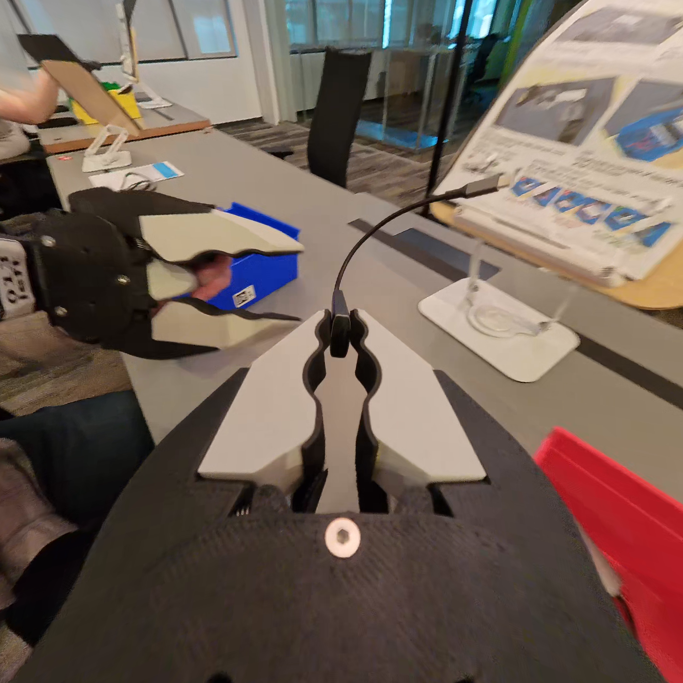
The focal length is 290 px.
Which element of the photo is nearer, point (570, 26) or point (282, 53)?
point (570, 26)

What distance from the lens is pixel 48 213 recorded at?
0.521 ft

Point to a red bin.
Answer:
(620, 517)

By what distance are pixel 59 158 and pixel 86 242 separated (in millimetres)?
1699

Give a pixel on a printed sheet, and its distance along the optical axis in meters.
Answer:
(576, 148), 0.348 meters

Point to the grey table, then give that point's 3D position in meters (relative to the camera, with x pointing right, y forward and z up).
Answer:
[229, 177], at (-0.410, 1.046, 0.598)

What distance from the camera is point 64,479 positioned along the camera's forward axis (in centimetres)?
36.3

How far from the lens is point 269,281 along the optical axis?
1.790 ft

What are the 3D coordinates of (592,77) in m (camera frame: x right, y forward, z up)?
(0.304, 0.347, 0.319)

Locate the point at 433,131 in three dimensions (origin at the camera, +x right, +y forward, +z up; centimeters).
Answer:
(119.1, 369.8, 271.6)

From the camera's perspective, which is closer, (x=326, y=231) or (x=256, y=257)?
(x=256, y=257)

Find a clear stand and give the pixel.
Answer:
(499, 325)

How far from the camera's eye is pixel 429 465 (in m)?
0.066

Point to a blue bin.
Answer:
[258,273]

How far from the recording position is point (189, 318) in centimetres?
17.9

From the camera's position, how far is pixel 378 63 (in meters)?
4.955

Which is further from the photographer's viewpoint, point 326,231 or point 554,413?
point 326,231

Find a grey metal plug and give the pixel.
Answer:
(482,186)

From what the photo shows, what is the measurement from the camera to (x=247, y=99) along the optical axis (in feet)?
14.614

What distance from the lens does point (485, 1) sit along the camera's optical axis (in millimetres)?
3909

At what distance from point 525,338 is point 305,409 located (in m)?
0.505

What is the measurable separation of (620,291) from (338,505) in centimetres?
38.3

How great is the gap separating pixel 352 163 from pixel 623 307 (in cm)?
340.2
